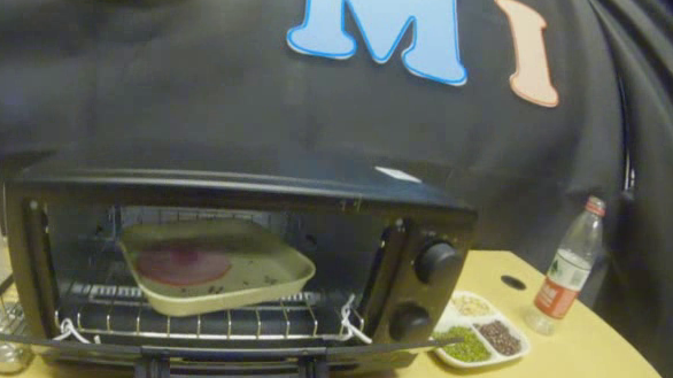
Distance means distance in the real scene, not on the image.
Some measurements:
Point column 255, row 180 from point column 465, row 302, distance? -> about 0.342 m
Estimate the camera's range to point column 425, row 106. -> about 0.598 m
From the camera's point of view, is point column 61, row 126 more than 0.2 m away? -> yes
From the camera, how far is point column 469, row 209? -> about 0.256 m
So how far away from us is point column 283, row 99 in this picture? -> about 0.516 m
Is point column 448, row 72 or point column 255, row 180 the nearer one? -> point column 255, row 180
Tell me how far into the scene point column 465, row 302 sits, measured from the camera. -> about 0.423 m
